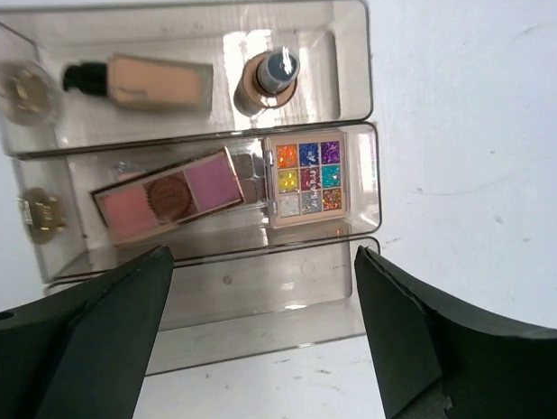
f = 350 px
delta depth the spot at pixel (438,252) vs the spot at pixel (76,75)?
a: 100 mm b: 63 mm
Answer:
a
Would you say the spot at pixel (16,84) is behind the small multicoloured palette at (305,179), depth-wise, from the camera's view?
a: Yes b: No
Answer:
b
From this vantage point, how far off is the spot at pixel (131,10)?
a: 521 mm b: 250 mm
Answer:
b
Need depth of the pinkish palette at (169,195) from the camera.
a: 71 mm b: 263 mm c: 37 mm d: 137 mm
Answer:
b
